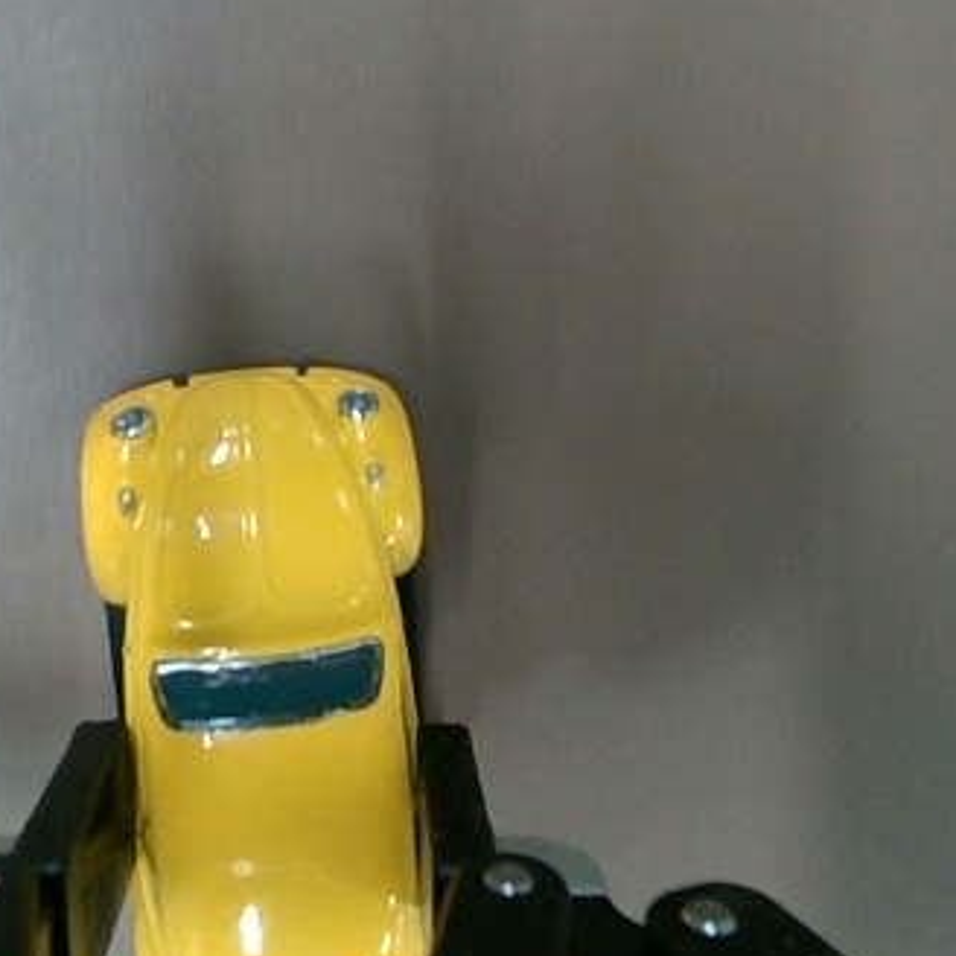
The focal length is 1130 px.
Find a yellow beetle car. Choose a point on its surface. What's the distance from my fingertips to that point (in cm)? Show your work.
Where the fingertips would meet: at (270, 783), depth: about 16.4 cm
Yellow beetle car: at (252, 496), depth: about 14.7 cm
Forward = object depth - fingertip depth = 14.7 - 16.4 = -1.7 cm
Right of the fingertips: about -0.1 cm
Down from the fingertips: about -4.4 cm
Distance = sqrt(forward^2 + right^2 + down^2) = sqrt((-1.7)^2 + (-0.1)^2 + (-4.4)^2) = 4.7 cm
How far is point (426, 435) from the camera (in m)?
0.17
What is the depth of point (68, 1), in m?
0.16
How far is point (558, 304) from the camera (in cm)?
17.5
